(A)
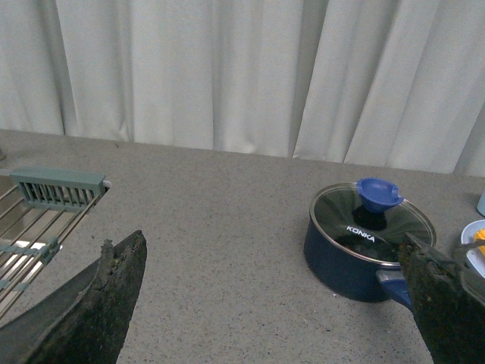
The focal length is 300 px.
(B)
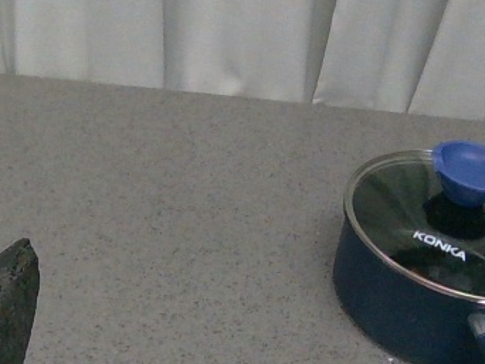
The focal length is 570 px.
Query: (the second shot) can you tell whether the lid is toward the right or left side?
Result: right
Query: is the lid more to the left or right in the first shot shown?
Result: right
